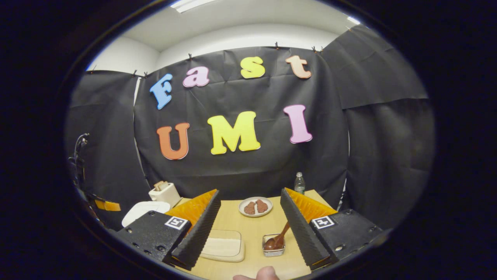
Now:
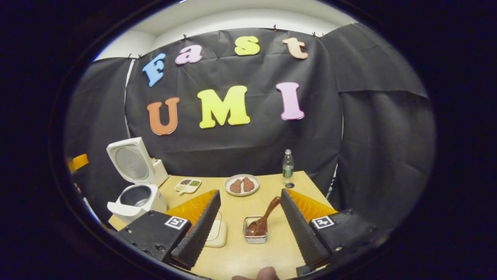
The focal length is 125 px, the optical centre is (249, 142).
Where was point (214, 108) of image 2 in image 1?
[225, 135]
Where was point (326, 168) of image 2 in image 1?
[335, 184]
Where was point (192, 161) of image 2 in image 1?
[205, 185]
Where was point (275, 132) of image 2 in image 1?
[285, 155]
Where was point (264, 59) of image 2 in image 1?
[270, 81]
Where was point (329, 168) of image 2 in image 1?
[338, 184]
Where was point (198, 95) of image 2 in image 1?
[209, 121]
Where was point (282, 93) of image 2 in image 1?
[290, 117]
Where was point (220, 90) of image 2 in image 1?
[229, 116]
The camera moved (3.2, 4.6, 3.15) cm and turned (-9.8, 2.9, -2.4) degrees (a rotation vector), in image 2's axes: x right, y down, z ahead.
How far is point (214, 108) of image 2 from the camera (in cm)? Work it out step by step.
Match in image 1: (225, 135)
Lens distortion: too large to triangulate
Depth ≈ 82.4 cm
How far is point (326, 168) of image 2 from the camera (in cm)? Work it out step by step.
Match in image 1: (335, 184)
Lens distortion: too large to triangulate
Depth ≈ 92.3 cm
